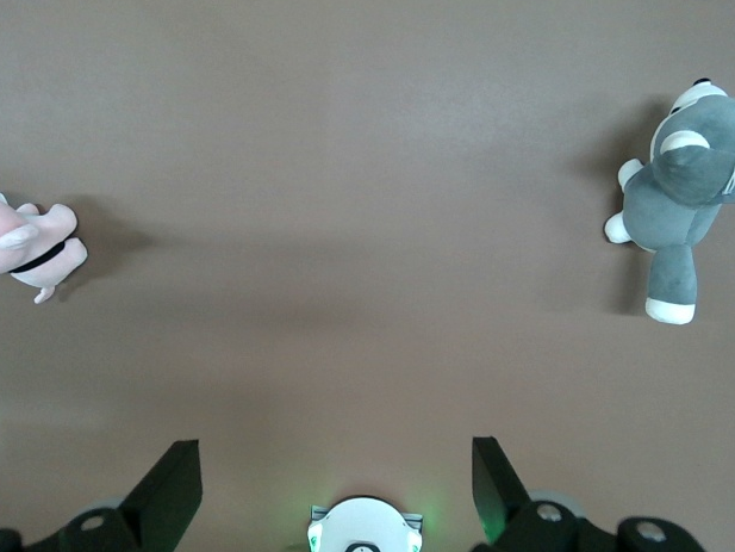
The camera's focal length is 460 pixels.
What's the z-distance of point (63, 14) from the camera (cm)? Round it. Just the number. 61
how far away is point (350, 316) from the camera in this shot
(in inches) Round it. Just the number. 27
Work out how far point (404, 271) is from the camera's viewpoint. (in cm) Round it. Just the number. 66
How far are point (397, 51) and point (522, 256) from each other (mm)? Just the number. 325
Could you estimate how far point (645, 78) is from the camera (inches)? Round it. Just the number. 23
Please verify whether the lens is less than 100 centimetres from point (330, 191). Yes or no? yes
